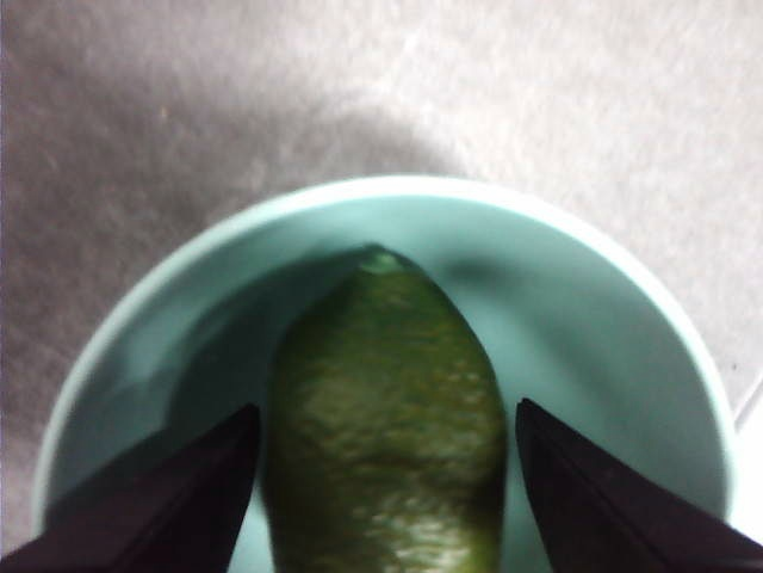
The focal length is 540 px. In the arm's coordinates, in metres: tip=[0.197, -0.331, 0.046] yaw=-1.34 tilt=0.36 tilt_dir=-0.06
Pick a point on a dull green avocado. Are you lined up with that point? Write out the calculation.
Dull green avocado: pixel (382, 418)
Spot straight below the gripper: (394, 417)
Offset right in the image ≈ -0.006 m
Offset up in the image ≈ 0.006 m
Image right, in the arm's axes = (cos(yaw), sin(yaw)) = (cos(-1.34), sin(-1.34)) = (0.229, -0.973)
Image up, in the arm's axes = (-sin(yaw), cos(yaw)) = (0.973, 0.229)
Move = offset right × image right + offset up × image up = -0.006 × (0.229, -0.973) + 0.006 × (0.973, 0.229) = (0.004, 0.007) m
Goal = tip + move = (0.197, -0.331) + (0.004, 0.007) = (0.201, -0.324) m
Distance to move = √(0.004² + 0.007²) = 0.008 m
Lined up (within 0.02 m)? 0.008 < 0.02, so yes
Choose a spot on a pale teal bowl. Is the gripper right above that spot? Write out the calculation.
Pale teal bowl: pixel (596, 336)
Spot straight below the gripper: (394, 417)
Offset right in the image ≈ 0.041 m
Offset up in the image ≈ 0.019 m
Image right, in the arm's axes = (cos(yaw), sin(yaw)) = (cos(-1.34), sin(-1.34)) = (0.229, -0.973)
Image up, in the arm's axes = (-sin(yaw), cos(yaw)) = (0.973, 0.229)
Move = offset right × image right + offset up × image up = 0.041 × (0.229, -0.973) + 0.019 × (0.973, 0.229) = (0.028, -0.036) m
Goal = tip + move = (0.197, -0.331) + (0.028, -0.036) = (0.225, -0.367) m
Distance to move = √(0.028² + (-0.036)²) = 0.046 m
Lined up (within 0.02 m)? 0.046 ≥ 0.02, so no
